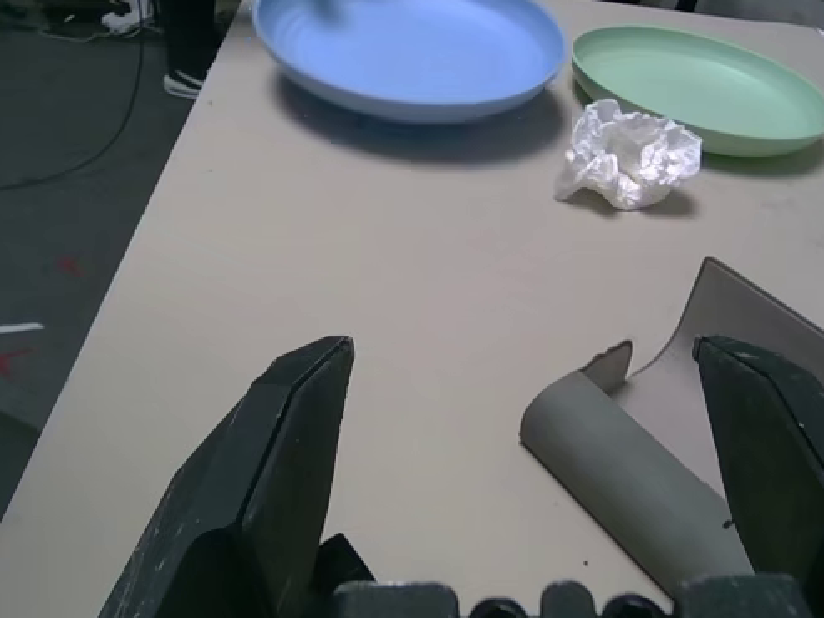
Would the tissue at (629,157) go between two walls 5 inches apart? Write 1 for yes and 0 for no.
1
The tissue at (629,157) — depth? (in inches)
14.4 inches
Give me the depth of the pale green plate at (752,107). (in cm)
49.6 centimetres
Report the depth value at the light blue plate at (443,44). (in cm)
47.8 centimetres
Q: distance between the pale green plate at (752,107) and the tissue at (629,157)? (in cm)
19.4 centimetres
